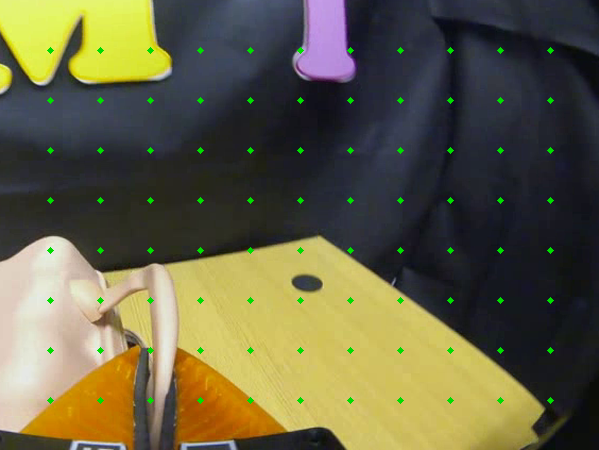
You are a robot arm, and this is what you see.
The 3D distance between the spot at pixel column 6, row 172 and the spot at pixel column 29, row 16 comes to 248 mm.
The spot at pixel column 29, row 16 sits 238 mm from the camera.
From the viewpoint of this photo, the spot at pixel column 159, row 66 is 373 mm away.
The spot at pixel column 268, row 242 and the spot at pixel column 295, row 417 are 367 mm apart.
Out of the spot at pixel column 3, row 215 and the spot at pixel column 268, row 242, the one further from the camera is the spot at pixel column 268, row 242.
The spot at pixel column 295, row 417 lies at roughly 315 mm from the camera.
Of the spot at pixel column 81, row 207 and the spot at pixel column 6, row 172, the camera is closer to the spot at pixel column 6, row 172.
